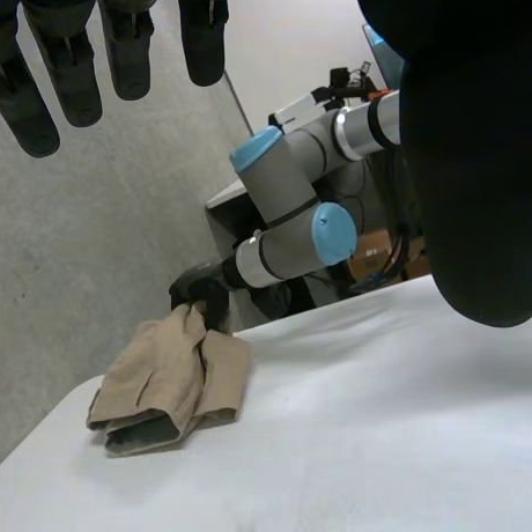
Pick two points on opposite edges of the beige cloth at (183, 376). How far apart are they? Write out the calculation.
Real span ~ 18.2 cm
Edges: (130, 454), (214, 332)
Span in the image = sqrt((214 - 130)**2 + (454 - 332)**2) = 148 px
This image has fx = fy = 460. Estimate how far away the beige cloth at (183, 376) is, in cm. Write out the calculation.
Depth = focal length * real span / span in the image = 460 * 18.2 / 148 = 56.6 cm
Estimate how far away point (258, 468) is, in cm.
42.7
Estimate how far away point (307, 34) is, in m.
2.330
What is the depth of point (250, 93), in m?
2.537
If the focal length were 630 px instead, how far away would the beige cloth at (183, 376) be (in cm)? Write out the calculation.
Depth = focal length * real span / span in the image = 630 * 18.2 / 148 = 77.5 cm
